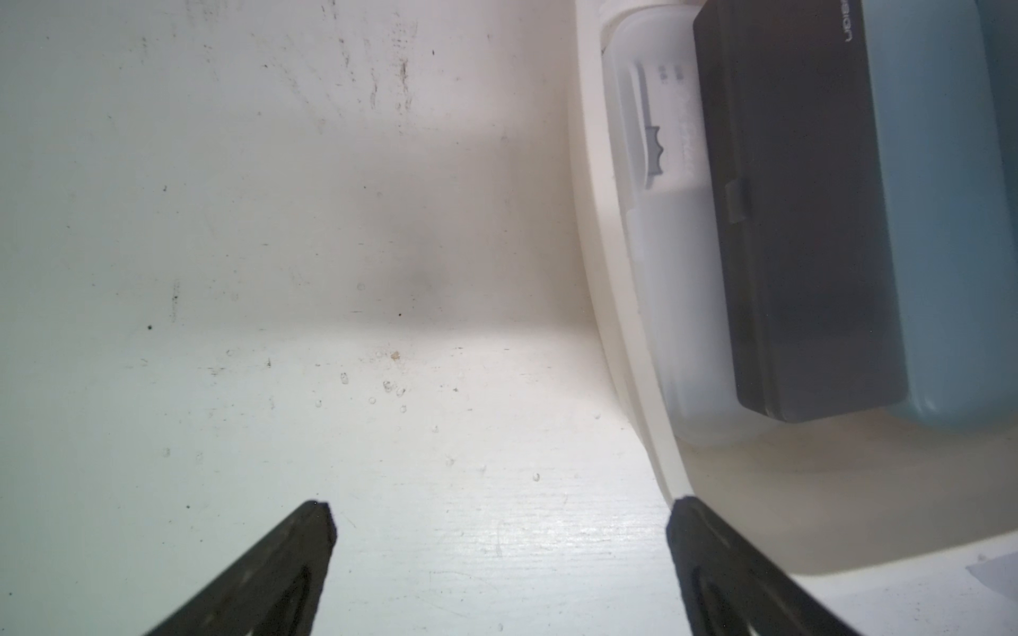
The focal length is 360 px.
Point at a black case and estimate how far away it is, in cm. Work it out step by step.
Position in the image: (782, 62)
Opposite edges: (716, 215), (882, 195)
Apparent span = √((882 - 716)² + (215 - 195)²) = 167 px
Real span ≈ 7.9 cm
Depth = focal length × real span / apparent span = 360 × 7.9 / 167 = 17.0 cm
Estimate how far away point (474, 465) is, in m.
0.190
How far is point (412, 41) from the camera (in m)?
0.190
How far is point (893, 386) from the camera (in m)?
0.174
